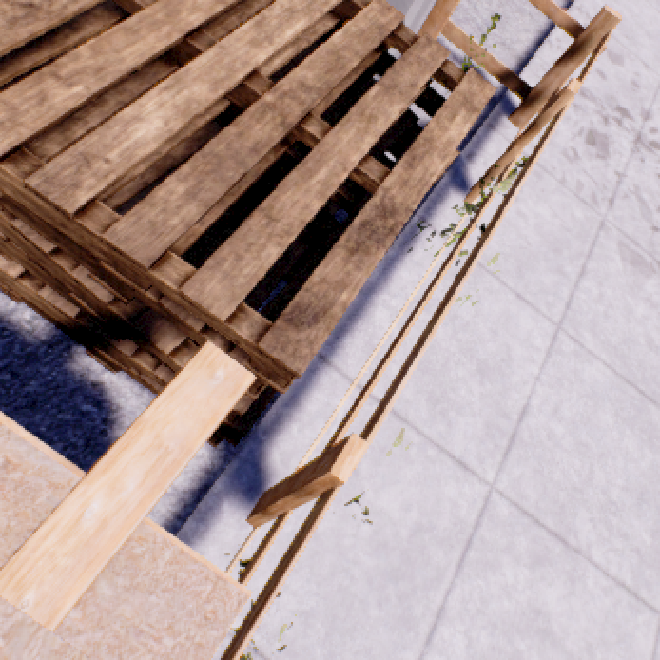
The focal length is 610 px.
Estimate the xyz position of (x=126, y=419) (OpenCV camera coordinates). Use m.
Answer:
(-0.93, 0.40, 3.16)

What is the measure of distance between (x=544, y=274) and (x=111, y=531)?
355 cm

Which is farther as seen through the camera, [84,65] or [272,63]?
[272,63]

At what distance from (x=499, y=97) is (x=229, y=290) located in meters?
3.89

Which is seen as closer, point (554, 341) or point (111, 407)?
point (111, 407)

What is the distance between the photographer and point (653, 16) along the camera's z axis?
6.27m

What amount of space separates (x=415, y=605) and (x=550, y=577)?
32.4 inches

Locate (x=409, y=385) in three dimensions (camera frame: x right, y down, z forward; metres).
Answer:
(0.48, 0.30, 3.53)

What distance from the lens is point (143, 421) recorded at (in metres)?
1.42

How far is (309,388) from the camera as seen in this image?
333 cm

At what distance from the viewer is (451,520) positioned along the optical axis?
3318 mm

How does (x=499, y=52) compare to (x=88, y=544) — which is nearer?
(x=88, y=544)

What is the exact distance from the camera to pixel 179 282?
2.11 meters

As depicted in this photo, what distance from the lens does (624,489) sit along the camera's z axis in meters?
3.73

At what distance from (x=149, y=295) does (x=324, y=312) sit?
0.63m

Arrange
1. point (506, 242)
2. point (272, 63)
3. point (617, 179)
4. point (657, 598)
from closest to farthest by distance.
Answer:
1. point (272, 63)
2. point (657, 598)
3. point (506, 242)
4. point (617, 179)

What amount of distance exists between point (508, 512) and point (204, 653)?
2.47 meters

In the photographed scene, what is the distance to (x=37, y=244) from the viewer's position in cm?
243

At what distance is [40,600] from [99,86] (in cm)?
170

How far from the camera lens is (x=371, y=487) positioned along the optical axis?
128 inches

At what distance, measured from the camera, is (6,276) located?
286 centimetres

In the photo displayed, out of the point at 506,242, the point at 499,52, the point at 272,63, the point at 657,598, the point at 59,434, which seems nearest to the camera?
the point at 272,63

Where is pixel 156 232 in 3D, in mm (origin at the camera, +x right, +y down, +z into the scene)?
(-559, -337, 2107)
